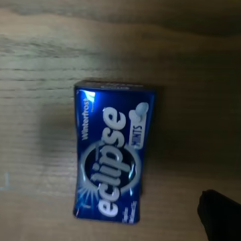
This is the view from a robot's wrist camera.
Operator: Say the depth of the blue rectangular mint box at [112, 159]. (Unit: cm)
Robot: The blue rectangular mint box at [112, 159] sits about 11.2 cm away.
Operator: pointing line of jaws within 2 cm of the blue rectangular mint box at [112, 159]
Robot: yes
